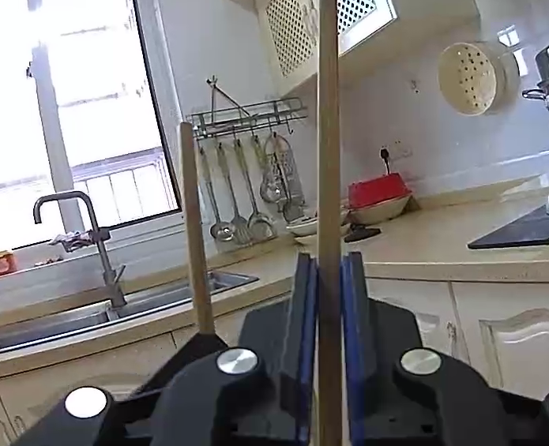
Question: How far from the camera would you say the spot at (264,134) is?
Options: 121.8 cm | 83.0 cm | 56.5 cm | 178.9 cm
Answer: 178.9 cm

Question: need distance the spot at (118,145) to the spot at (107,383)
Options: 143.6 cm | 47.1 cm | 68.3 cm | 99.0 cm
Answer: 99.0 cm

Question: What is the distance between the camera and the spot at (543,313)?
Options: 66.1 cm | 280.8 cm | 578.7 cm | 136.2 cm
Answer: 66.1 cm

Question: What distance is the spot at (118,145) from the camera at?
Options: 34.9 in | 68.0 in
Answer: 68.0 in

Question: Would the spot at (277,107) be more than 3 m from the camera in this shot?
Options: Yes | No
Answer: No

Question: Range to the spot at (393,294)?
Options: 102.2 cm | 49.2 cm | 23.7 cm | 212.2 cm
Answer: 102.2 cm

